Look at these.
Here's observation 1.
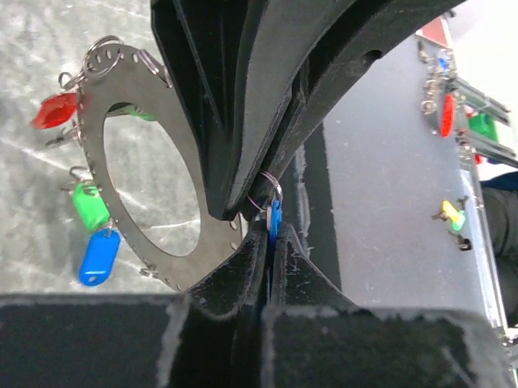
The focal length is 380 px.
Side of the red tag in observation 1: right.
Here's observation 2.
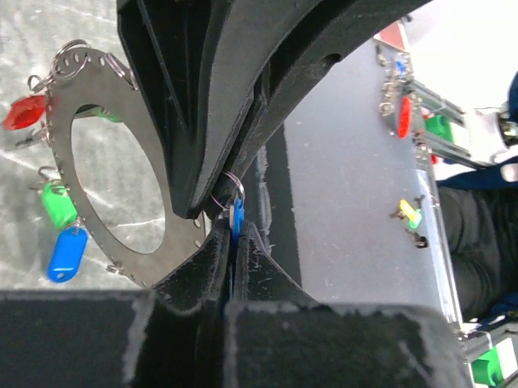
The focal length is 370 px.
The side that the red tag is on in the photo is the right.
